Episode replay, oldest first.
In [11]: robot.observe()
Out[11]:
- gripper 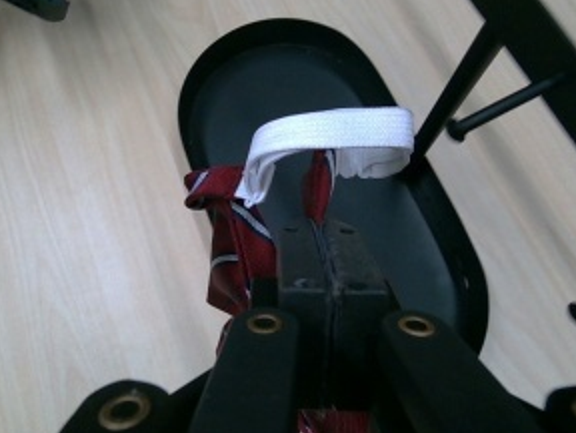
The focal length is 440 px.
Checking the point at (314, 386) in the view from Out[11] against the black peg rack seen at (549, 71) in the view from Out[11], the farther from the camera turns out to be the black peg rack seen at (549, 71) in the view from Out[11].
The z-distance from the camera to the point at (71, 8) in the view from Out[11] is 15.0 inches.
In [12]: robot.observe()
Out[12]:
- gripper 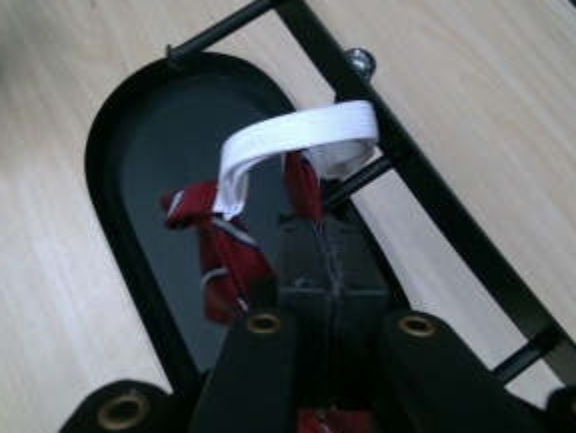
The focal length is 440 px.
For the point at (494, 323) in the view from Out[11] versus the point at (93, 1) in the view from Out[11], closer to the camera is the point at (494, 323) in the view from Out[11].
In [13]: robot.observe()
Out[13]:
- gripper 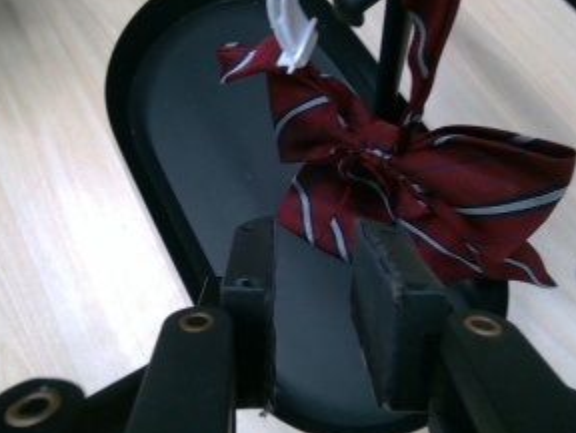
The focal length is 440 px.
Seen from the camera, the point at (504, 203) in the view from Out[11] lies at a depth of 13.0 inches.
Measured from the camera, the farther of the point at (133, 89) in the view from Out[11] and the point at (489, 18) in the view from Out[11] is the point at (133, 89) in the view from Out[11].
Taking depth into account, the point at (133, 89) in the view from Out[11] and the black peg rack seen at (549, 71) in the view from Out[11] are 12.0 inches apart.
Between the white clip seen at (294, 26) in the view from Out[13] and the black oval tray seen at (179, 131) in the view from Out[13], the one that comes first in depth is the white clip.
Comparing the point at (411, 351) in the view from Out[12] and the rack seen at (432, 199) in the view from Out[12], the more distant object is the rack seen at (432, 199) in the view from Out[12].
